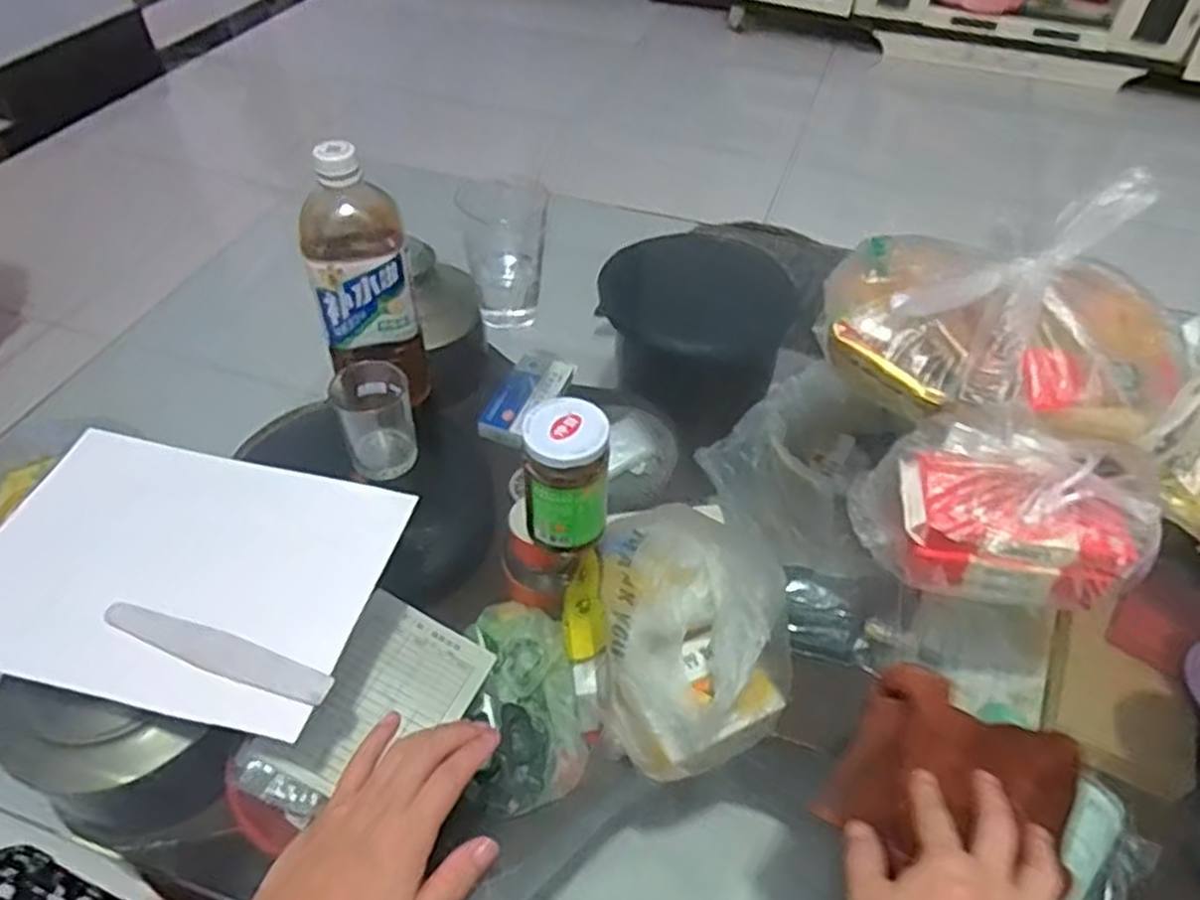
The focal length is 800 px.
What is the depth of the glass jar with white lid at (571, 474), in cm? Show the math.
Edges: (565, 396), (565, 552)
Real span ~ 11.2 cm
Span in pixels = 552 - 396 = 156 px
Depth = focal length * real span / span in pixels = 800 * 11.2 / 156 = 57.4 cm
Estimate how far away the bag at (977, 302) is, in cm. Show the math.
Edges: (821, 337), (1179, 339)
Real span ~ 30.7 cm
Span in pixels = sqrt((1179 - 821)**2 + (339 - 337)**2) = 358 px
Depth = focal length * real span / span in pixels = 800 * 30.7 / 358 = 68.6 cm
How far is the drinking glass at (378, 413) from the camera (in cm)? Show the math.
Edges: (363, 360), (383, 482)
Real span ~ 10.1 cm
Span in pixels = sqrt((383 - 363)**2 + (482 - 360)**2) = 124 px
Depth = focal length * real span / span in pixels = 800 * 10.1 / 124 = 65.2 cm
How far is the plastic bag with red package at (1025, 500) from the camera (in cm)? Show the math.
Edges: (852, 486), (1162, 537)
Real span ~ 23.3 cm
Span in pixels = sqrt((1162 - 852)**2 + (537 - 486)**2) = 314 px
Depth = focal length * real span / span in pixels = 800 * 23.3 / 314 = 59.4 cm
